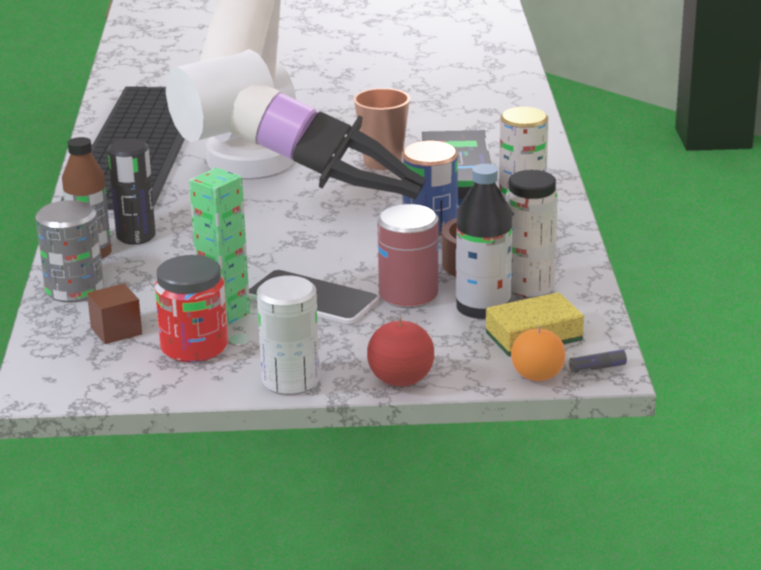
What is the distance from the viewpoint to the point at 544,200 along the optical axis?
2079 mm

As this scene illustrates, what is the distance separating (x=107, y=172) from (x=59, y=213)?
0.343 metres

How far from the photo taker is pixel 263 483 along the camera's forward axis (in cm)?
324.9

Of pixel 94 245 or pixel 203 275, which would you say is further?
pixel 94 245

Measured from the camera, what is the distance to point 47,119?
15.948ft

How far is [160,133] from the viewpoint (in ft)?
8.488

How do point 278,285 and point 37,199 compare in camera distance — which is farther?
point 37,199

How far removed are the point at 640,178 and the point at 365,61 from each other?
1.704m

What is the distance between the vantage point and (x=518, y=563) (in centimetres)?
301.9

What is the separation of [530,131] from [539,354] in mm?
486

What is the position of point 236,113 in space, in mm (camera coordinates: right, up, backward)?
(-180, 215, -2161)

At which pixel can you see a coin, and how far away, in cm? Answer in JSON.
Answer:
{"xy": [239, 340], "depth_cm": 205.8}

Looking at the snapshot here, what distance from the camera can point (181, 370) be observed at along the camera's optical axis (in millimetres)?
2002

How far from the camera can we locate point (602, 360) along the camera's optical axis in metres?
1.978

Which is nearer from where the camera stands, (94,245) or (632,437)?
(94,245)

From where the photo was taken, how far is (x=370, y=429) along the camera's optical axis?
11.182 ft

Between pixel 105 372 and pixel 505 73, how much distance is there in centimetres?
107.8

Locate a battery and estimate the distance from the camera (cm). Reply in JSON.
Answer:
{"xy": [598, 361], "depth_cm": 197.7}

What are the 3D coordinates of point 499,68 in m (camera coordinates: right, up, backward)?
(0.197, 0.358, -2.848)
